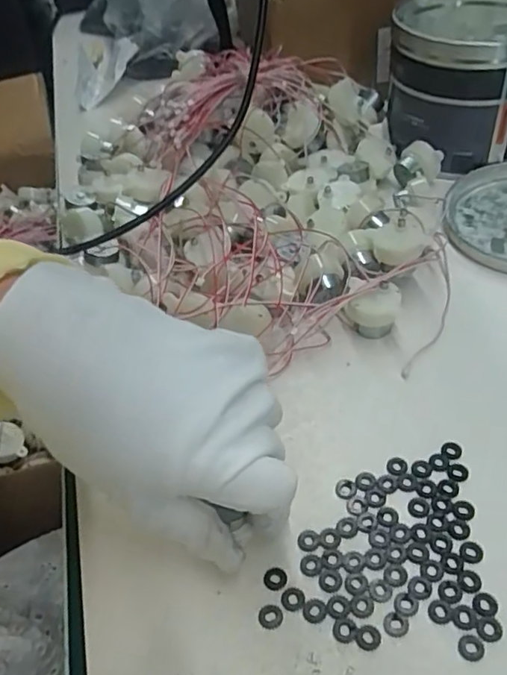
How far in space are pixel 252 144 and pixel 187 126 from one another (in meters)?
0.052

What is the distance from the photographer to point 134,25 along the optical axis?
0.696 m

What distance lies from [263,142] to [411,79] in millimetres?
121

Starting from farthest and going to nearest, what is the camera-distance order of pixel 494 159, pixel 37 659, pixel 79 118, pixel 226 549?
1. pixel 79 118
2. pixel 494 159
3. pixel 37 659
4. pixel 226 549

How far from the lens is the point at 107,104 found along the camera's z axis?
629mm

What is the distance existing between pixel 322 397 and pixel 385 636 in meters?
0.138

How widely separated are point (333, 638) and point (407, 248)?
23.4 cm

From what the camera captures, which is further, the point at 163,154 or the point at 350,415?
the point at 163,154

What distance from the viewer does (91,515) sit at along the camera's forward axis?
0.965 feet

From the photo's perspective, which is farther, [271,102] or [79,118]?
[79,118]

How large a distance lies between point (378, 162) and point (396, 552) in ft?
1.010

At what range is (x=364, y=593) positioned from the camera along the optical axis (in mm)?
247

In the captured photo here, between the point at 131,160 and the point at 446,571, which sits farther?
the point at 131,160

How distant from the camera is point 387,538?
264 mm

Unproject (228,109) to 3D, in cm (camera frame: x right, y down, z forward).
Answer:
(-1.6, -18.1, 48.9)

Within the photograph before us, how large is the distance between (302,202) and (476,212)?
0.134 meters

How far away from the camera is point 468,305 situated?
37.0 centimetres

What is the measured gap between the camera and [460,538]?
258 mm

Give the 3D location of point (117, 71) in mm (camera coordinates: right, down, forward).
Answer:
(-136, -273, 645)

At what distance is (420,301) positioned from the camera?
0.378 meters

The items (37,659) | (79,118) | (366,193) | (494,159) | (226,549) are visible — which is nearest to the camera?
(226,549)

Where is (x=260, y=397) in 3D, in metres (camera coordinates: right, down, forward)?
(0.005, 0.028, 0.251)

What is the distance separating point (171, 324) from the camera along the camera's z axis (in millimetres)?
243
